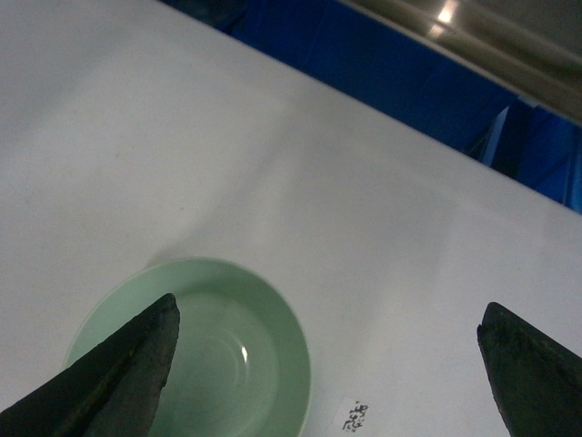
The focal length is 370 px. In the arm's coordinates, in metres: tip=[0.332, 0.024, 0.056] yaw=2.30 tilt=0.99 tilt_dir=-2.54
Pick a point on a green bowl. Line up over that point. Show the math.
Green bowl: pixel (228, 356)
Where the gripper would land: (272, 357)
Gap right in the picture: about -0.027 m
Gap up in the picture: about 0.000 m
Picture right, in the arm's axes = (cos(yaw), sin(yaw)) = (cos(2.30), sin(2.30)) = (-0.666, 0.746)
Picture up, in the arm's axes = (-sin(yaw), cos(yaw)) = (-0.746, -0.666)
Move = gap right * picture right + gap up * picture up = -0.027 * (-0.666, 0.746) + 0.000 * (-0.746, -0.666) = (0.018, -0.020) m
Goal = tip + move = (0.332, 0.024) + (0.018, -0.020) = (0.350, 0.004) m
Distance to move = sqrt(0.018^2 + (-0.020)^2) = 0.027 m
Lined up before moving (within 0.02 m)? 0.027 >= 0.02, so no
